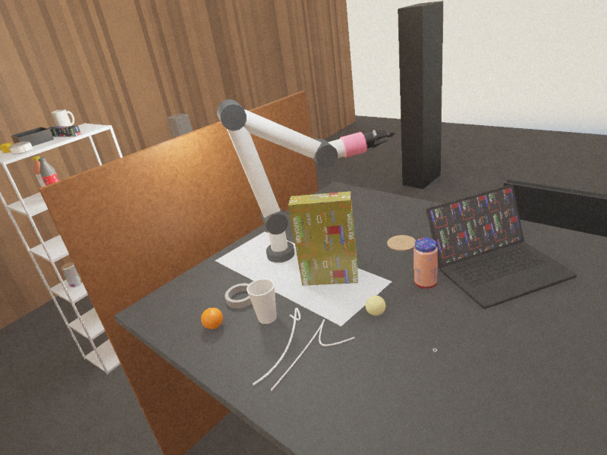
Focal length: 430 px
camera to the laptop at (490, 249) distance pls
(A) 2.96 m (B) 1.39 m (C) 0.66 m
(B) 1.39 m

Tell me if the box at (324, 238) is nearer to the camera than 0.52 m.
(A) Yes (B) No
(B) No

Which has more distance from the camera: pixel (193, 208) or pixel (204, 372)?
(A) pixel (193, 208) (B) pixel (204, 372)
(A) pixel (193, 208)

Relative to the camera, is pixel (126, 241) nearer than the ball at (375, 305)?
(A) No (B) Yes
(A) No

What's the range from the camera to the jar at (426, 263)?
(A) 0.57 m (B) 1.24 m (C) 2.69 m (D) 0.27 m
(B) 1.24 m

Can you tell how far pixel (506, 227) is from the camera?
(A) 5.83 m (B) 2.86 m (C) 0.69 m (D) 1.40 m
(D) 1.40 m

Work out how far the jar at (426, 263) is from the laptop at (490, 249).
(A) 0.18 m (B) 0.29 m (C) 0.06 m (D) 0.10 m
(B) 0.29 m

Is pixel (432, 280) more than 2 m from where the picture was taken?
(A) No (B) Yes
(A) No

